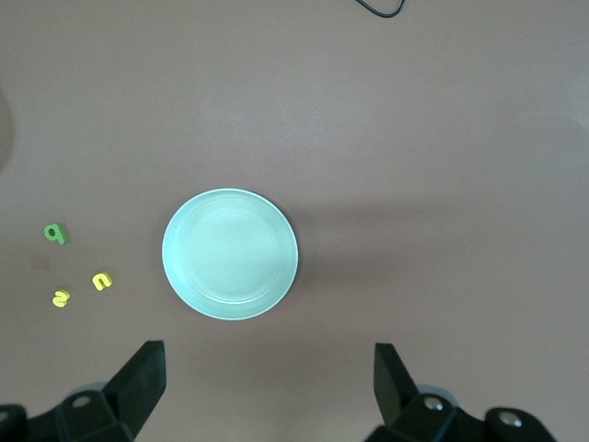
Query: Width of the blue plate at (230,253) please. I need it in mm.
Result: Close to 198 millimeters.
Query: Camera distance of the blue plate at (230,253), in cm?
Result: The camera is 53.8 centimeters from the blue plate at (230,253).
